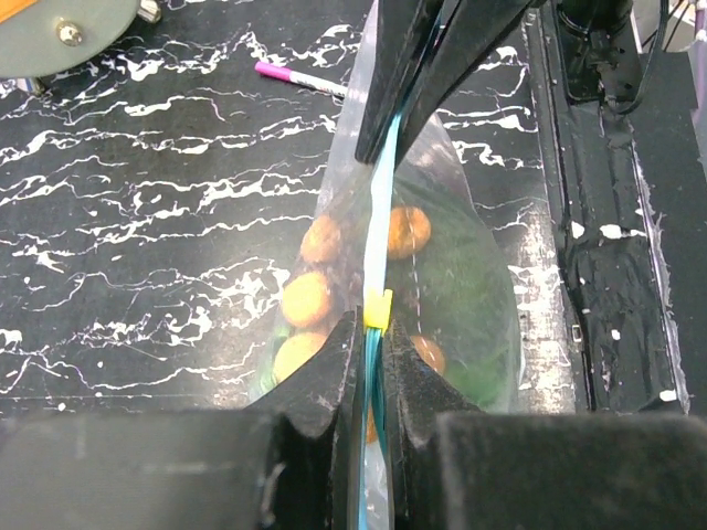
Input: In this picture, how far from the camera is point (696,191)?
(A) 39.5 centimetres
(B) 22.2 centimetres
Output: A
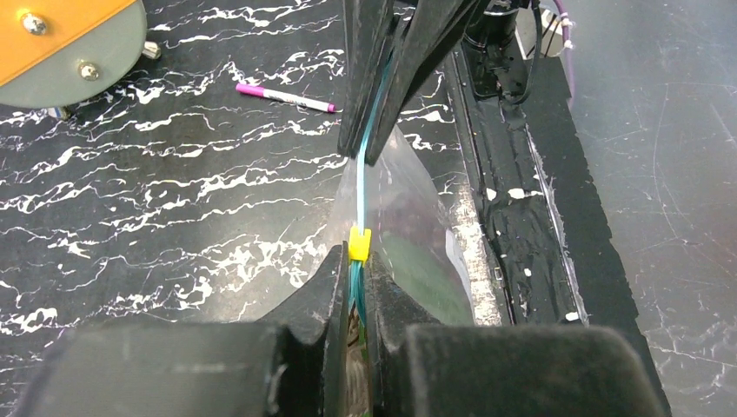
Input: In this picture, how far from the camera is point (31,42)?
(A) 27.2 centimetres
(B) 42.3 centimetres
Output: B
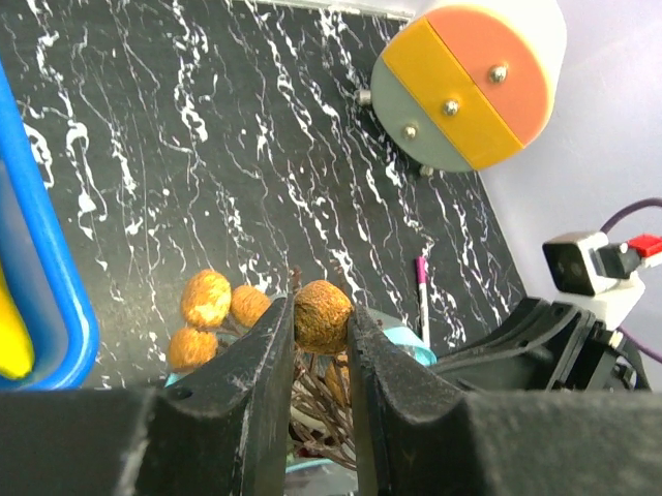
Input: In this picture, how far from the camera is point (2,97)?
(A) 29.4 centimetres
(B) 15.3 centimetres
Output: A
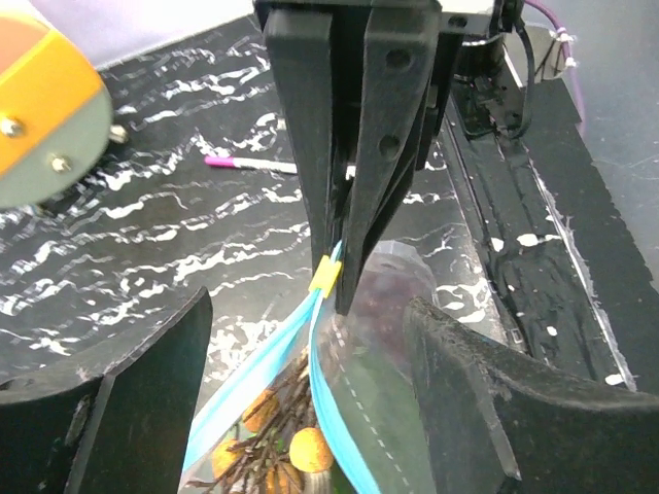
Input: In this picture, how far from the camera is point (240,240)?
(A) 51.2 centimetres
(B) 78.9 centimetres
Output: A
